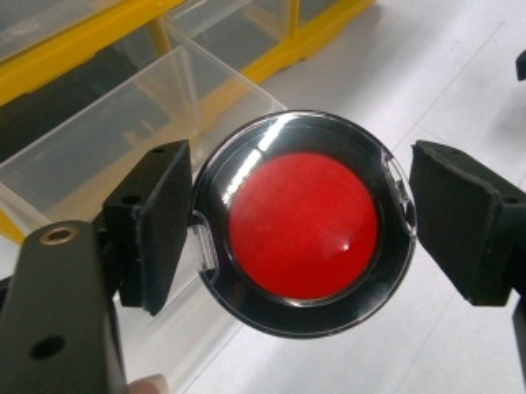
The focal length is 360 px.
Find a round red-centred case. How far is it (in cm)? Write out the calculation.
Location: (303, 224)
Opposite edges: (304, 112), (304, 337)
Apparent size = 337 - 112 = 225 px
Real size ≈ 5.5 cm
Distance from the camera = focal length × real size / apparent size = 360 × 5.5 / 225 = 8.8 cm
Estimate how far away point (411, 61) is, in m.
0.345
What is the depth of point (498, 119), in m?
0.314
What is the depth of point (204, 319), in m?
0.223
